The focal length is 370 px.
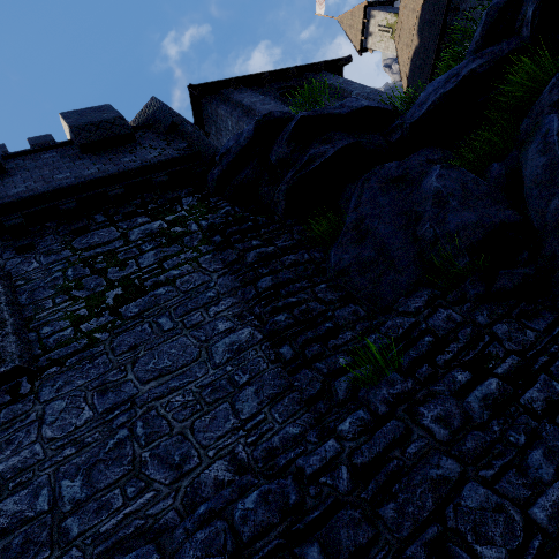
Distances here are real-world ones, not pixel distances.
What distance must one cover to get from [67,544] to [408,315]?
189 inches

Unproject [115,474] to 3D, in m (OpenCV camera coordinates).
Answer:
(-1.83, 2.20, 4.22)

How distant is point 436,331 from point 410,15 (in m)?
28.0

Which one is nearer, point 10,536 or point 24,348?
point 10,536

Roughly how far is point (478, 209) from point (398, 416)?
11.5 ft

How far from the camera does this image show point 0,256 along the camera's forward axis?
718 cm

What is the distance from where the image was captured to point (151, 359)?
5.36 m

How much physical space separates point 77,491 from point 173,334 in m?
2.24

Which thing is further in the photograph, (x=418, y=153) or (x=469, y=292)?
(x=418, y=153)

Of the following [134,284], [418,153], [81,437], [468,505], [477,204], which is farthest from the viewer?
[418,153]

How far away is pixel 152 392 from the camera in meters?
4.96

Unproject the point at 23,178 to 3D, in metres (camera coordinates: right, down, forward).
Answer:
(-5.75, -2.28, 8.61)

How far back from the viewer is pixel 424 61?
61.0ft

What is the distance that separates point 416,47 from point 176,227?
1889 centimetres

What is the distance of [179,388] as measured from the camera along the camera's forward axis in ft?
16.4

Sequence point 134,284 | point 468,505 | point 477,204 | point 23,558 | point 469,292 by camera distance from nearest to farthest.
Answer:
1. point 468,505
2. point 23,558
3. point 469,292
4. point 477,204
5. point 134,284

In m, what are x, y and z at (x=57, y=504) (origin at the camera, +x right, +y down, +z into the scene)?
(-2.36, 2.40, 4.02)

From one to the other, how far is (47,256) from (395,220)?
6.46 m

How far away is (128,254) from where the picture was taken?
7148 millimetres

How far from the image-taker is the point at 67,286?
21.4ft

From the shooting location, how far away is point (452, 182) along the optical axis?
235 inches

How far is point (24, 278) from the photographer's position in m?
6.71

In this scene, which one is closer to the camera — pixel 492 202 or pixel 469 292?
pixel 469 292
